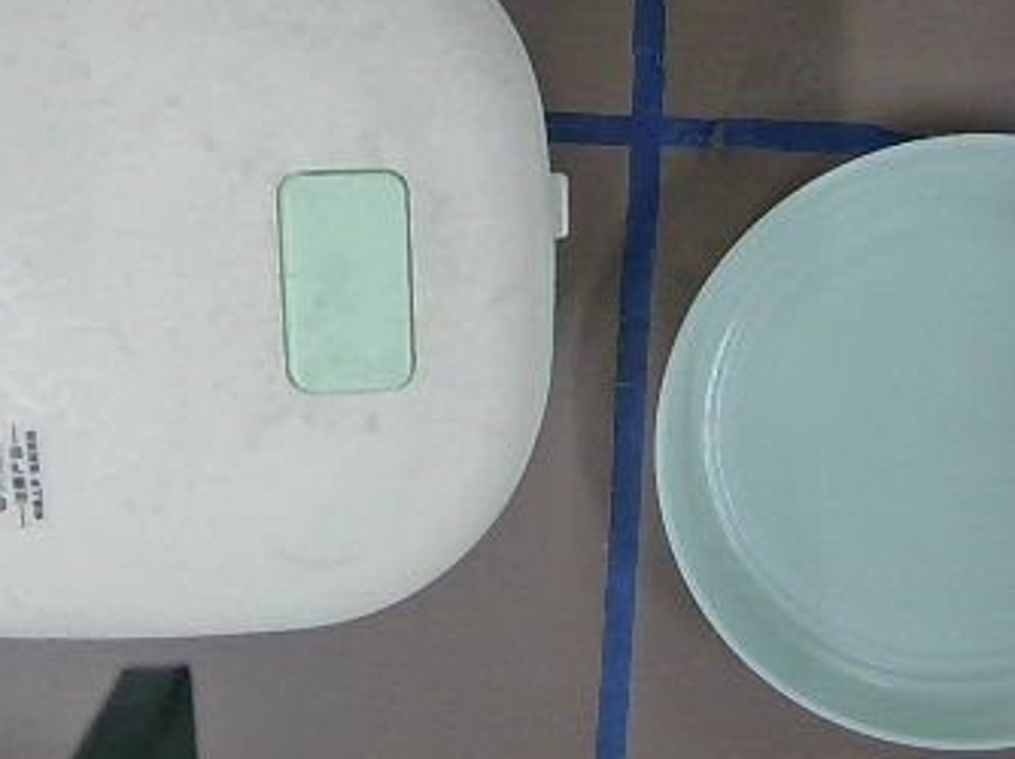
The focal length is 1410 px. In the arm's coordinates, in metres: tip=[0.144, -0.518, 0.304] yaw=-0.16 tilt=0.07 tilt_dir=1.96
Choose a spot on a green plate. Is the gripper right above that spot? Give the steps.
Green plate: pixel (980, 390)
Spot straight below the gripper: (587, 306)
Error right in the picture ≈ 0.126 m
Error up in the picture ≈ -0.029 m
Picture right, in the arm's axes = (cos(yaw), sin(yaw)) = (cos(-0.16), sin(-0.16)) = (0.987, -0.159)
Picture up, in the arm's axes = (-sin(yaw), cos(yaw)) = (0.159, 0.987)
Move = error right × picture right + error up × picture up = 0.126 × (0.987, -0.159) + (-0.029) × (0.159, 0.987) = (0.120, -0.049) m
Target = tip + move = (0.144, -0.518) + (0.120, -0.049) = (0.264, -0.567) m
Distance to move = √(0.120² + (-0.049)²) = 0.130 m
Lined up (within 0.02 m)? 0.130 ≥ 0.02, so no
